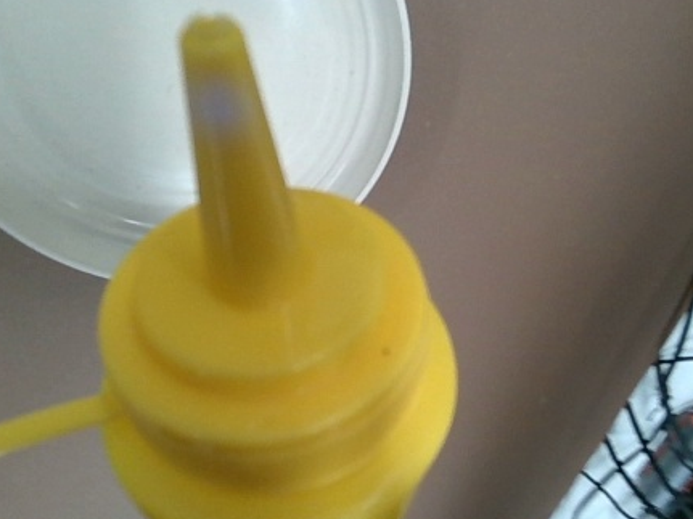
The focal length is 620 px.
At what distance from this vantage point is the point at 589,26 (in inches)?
12.43

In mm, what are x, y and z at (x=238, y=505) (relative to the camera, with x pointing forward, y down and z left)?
(68, 27, 12)

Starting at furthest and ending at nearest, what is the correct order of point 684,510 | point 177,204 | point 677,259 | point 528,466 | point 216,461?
point 684,510
point 528,466
point 677,259
point 177,204
point 216,461

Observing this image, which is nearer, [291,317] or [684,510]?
[291,317]

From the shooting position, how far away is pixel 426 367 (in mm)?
79

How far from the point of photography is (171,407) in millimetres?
66

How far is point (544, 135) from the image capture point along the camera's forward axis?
13.57 inches

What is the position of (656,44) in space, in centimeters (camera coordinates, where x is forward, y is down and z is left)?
(32.9, -11.5, -16.6)

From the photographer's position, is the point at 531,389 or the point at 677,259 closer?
the point at 677,259

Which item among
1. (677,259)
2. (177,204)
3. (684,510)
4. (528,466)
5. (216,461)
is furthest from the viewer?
(684,510)

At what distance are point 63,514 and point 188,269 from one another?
16.75 inches

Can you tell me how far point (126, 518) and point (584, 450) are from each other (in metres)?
0.374

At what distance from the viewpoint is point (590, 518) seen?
1.935 ft

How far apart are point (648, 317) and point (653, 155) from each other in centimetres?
13.8

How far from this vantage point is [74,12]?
25.7 centimetres

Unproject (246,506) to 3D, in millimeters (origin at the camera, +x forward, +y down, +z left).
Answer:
(68, 28, 11)

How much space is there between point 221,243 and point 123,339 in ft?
0.056

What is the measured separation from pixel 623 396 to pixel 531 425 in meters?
0.081

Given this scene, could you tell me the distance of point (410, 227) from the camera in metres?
0.358

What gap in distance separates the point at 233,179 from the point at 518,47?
284 mm

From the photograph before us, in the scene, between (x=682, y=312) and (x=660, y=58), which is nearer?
(x=660, y=58)

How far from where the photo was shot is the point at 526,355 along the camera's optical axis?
441 mm

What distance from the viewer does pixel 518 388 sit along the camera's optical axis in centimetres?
45.8
